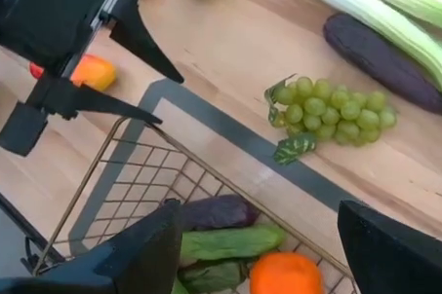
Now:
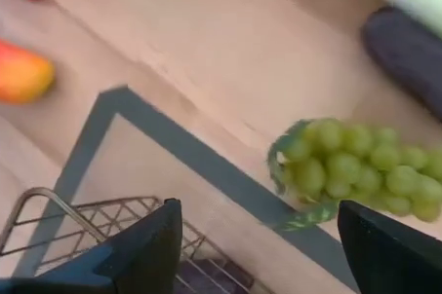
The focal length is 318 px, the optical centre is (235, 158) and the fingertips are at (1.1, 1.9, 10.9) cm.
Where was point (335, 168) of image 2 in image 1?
[309, 106]
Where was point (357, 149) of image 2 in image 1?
[322, 95]
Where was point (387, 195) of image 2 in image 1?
[343, 123]
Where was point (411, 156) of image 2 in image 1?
[355, 97]
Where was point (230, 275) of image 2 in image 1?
[239, 204]
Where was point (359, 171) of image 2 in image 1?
[324, 107]
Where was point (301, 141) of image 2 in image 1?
[286, 89]
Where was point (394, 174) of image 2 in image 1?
[345, 107]
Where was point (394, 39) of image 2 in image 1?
[343, 30]
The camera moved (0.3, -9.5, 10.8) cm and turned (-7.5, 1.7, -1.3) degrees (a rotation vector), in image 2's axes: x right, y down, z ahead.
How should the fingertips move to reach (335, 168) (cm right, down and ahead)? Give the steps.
In image 1: (309, 106)
Lens distortion: small
With the camera's turn undone = (309, 106) rotated by (7.5, -1.7, 1.3) degrees = (303, 64)
Parallax in y = 64 − 168 = -104 px
Pixels from centre = 64 − 158 = -94 px
Depth = (focal length × move down − pixels from centre × move ahead) ÷ parallax = (318 × (-9.5) − (-94) × 10.8) ÷ (-104) = (-3021 − (-1015.2)) ÷ (-104) = -2005.8 ÷ (-104) = 19.3 cm
Right of the camera = (x − centre x) × depth ÷ focal length = (335 − 235) × 19.3 ÷ 318 = 6.1 cm
Down from the camera = (y − centre y) × depth ÷ focal length = (168 − 158) × 19.3 ÷ 318 = 0.6 cm
Offset = (right, down, depth) − fingertips = (6.1, 0.6, 19.3) − (1.1, 1.9, 10.9) = (5.0, -1.3, 8.4) cm
Between the fingers? no
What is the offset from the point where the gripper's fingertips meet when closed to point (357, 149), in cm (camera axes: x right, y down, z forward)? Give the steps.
In image 1: (322, 95)
Lens distortion: small
With the camera's turn undone = (322, 95) rotated by (7.5, -1.7, 1.3) degrees = (317, 53)
Parallax in y = 53 − 149 = -96 px
Pixels from centre = 53 − 158 = -105 px
Depth = (focal length × move down − pixels from centre × move ahead) ÷ parallax = (318 × (-9.5) − (-105) × 10.8) ÷ (-96) = (-3021 − (-1134)) ÷ (-96) = -1887 ÷ (-96) = 19.7 cm
Right of the camera = (x − centre x) × depth ÷ focal length = (357 − 235) × 19.7 ÷ 318 = 7.6 cm
Down from the camera = (y − centre y) × depth ÷ focal length = (149 − 158) × 19.7 ÷ 318 = -0.6 cm
Offset = (right, down, depth) − fingertips = (7.6, -0.6, 19.7) − (1.1, 1.9, 10.9) = (6.5, -2.5, 8.8) cm
Between the fingers? no
